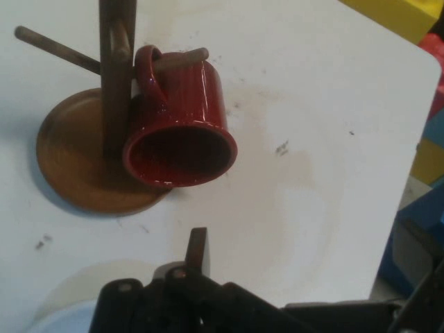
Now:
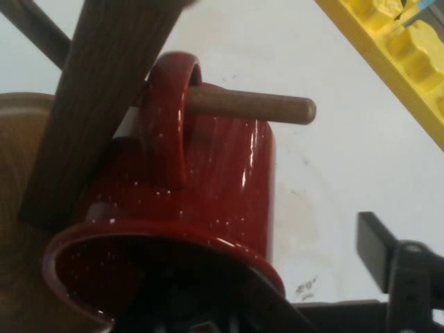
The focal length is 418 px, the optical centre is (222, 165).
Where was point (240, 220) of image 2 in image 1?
[193, 109]
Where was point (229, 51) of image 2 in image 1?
[190, 14]
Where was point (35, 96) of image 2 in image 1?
[85, 91]
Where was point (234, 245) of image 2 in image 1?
[192, 119]
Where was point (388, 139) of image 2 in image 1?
[329, 30]
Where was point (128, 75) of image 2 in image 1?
[125, 67]
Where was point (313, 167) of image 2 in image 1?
[272, 72]
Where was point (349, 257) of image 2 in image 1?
[309, 121]
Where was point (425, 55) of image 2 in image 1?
out of view
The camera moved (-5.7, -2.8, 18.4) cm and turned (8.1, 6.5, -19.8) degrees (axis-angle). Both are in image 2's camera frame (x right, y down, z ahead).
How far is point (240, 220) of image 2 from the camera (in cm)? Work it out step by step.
In image 1: (193, 109)
Lens distortion: small
Corrected for the turn = (193, 109) rotated by (-8.1, -6.5, 19.8) degrees = (157, 152)
Parallax in x = 157 - 240 = -83 px
Pixels from centre = 157 - 222 = -65 px
Depth = (focal length × move right - pixels from centre × move ahead) / parallax = (418 × (-5.7) - (-65) × 18.4) / (-83) = (-2382.6 - (-1196)) / (-83) = -1186.6 / (-83) = 14.3 cm
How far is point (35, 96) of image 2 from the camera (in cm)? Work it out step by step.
In image 1: (85, 91)
Lens distortion: small
Corrected for the turn = (85, 91) rotated by (-8.1, -6.5, 19.8) degrees = (59, 97)
Parallax in x = 59 - 35 = 24 px
Pixels from centre = 59 - 222 = -163 px
Depth = (focal length × move right - pixels from centre × move ahead) / parallax = (418 × (-5.7) - (-163) × 18.4) / 24 = (-2382.6 - (-2999.2)) / 24 = 616.6 / 24 = 25.7 cm
